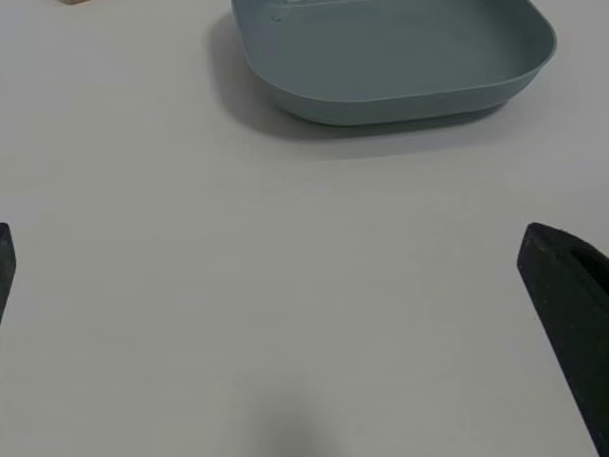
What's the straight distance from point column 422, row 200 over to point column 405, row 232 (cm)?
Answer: 1.9 centimeters
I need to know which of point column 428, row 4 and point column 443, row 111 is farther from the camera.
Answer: Point column 428, row 4
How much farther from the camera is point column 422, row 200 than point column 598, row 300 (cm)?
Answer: 16.7 centimeters
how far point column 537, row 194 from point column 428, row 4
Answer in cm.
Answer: 14.2 centimeters
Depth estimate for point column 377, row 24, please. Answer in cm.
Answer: 35.9 centimeters
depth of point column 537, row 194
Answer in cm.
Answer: 27.5 centimeters
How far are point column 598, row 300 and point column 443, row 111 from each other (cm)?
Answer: 19.5 centimeters
